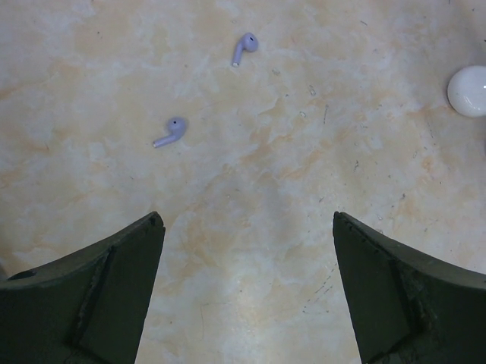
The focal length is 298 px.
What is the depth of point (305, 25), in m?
0.28
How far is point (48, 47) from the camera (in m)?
0.26
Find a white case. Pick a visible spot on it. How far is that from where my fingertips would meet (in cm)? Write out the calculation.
Where the fingertips would meet: pixel (248, 220), depth ≈ 14.9 cm
White case: pixel (468, 90), depth ≈ 27.4 cm
Ahead = object depth − fingertip depth = 27.4 − 14.9 = 12.5 cm
Right of the fingertips ≈ 20.6 cm
Down from the fingertips ≈ -10.5 cm
Straight-line distance = √(ahead² + right² + down²) = √(12.5² + 20.6² + (-10.5)²) = 26.3 cm
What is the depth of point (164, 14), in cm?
27.0
